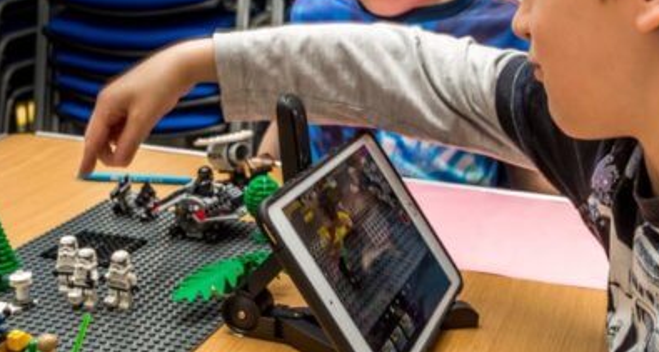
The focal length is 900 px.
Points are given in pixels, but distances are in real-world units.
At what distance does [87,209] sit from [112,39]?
119 centimetres

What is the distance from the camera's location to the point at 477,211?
3.45 ft

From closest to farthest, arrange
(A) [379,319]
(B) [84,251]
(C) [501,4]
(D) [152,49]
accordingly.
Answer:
(A) [379,319], (B) [84,251], (C) [501,4], (D) [152,49]

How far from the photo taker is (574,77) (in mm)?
596

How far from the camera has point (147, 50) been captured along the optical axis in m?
2.14

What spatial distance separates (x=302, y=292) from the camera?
64cm

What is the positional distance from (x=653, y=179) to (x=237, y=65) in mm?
408

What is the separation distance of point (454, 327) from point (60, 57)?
5.64 ft

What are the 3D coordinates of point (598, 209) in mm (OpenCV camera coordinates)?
(227, 28, 757)

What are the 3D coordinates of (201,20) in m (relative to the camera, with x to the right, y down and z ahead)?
(-0.31, -0.37, 2.19)

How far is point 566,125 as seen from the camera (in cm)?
63

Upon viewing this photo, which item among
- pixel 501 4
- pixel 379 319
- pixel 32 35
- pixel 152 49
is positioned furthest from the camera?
pixel 32 35

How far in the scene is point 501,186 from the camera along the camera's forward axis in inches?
52.9

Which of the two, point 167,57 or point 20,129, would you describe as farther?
point 20,129

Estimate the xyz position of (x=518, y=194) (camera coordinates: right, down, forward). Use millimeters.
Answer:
(231, 22, 1097)

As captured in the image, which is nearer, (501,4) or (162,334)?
(162,334)

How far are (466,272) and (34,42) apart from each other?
1.98 m

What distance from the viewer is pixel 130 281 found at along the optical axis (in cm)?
80

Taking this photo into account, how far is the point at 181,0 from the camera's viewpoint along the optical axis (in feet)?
6.91

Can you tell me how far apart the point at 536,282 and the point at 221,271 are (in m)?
0.31

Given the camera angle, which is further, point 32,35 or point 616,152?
point 32,35

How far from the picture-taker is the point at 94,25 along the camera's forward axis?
2.21 m

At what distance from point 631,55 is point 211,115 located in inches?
65.2
